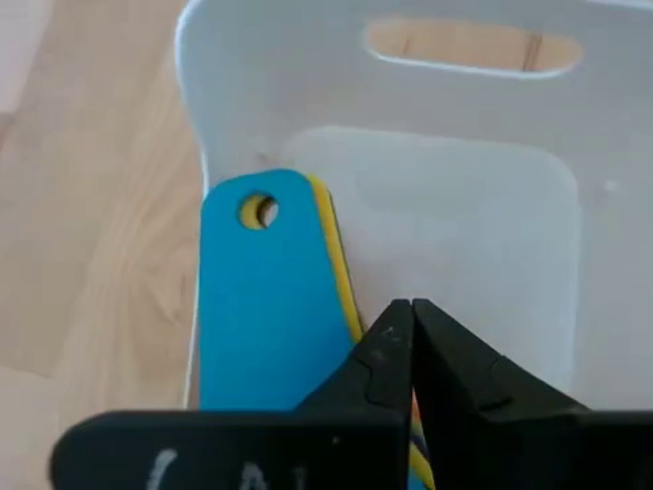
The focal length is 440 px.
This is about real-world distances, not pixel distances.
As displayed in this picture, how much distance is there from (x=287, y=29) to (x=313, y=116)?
5.4 cm

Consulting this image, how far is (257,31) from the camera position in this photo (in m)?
0.115

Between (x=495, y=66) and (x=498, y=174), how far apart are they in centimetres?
4.5

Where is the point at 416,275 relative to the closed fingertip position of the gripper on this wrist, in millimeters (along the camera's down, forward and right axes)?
(-8, 61, 14)

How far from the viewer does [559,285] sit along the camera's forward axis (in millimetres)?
164

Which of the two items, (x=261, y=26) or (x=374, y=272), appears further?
(x=374, y=272)

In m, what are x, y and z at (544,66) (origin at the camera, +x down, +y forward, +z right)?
(-0.074, 0.172, 0.090)

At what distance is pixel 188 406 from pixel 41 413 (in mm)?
56

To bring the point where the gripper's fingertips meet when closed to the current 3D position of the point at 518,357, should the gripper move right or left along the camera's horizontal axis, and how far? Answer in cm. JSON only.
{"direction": "right", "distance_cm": 5.3}

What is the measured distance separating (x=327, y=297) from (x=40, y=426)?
0.138m

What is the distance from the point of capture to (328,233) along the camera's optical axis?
0.109m

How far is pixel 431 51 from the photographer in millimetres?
175

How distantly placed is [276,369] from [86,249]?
113 mm

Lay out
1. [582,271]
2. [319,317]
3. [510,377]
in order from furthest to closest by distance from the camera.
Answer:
[582,271] > [319,317] > [510,377]

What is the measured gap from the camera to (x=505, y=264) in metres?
0.166

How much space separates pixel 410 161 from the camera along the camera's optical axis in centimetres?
17.2

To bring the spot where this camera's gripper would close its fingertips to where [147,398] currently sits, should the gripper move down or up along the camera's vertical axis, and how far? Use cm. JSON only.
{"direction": "down", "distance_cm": 3.7}

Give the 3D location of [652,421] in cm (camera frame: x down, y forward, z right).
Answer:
(1.4, 3.2, 2.6)

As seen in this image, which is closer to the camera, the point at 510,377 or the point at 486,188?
the point at 510,377

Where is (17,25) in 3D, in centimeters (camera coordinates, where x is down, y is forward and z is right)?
(-8.6, 18.6, -12.1)

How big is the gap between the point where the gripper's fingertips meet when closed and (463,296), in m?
0.067

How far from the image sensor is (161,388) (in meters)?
0.171

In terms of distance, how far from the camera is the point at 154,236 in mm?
176

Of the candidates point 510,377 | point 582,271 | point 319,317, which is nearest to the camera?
point 510,377

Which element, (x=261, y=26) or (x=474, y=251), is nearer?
(x=261, y=26)

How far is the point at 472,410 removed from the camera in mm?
58

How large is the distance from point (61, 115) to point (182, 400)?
120 mm
